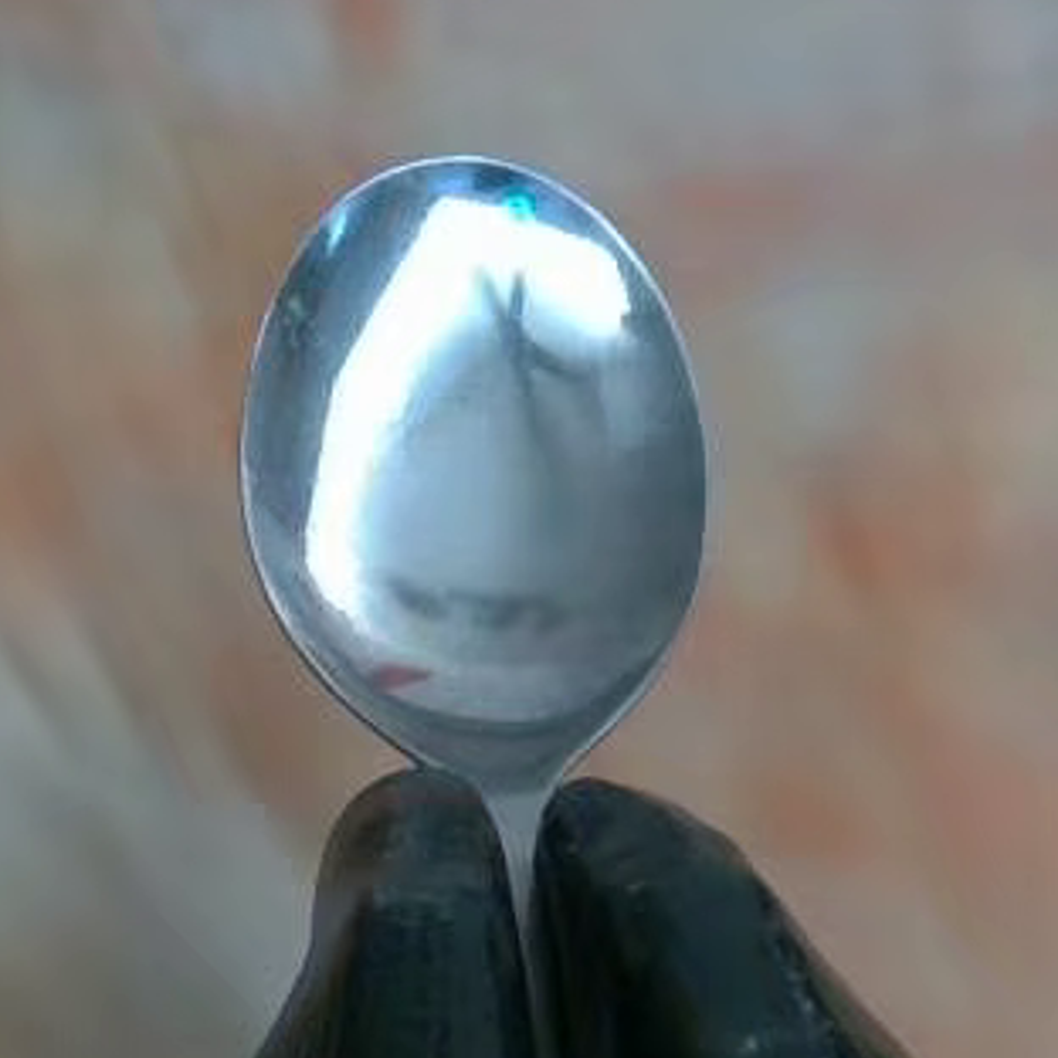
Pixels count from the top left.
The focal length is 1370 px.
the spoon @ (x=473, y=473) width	4.2 cm
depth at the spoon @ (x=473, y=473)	12.0 cm
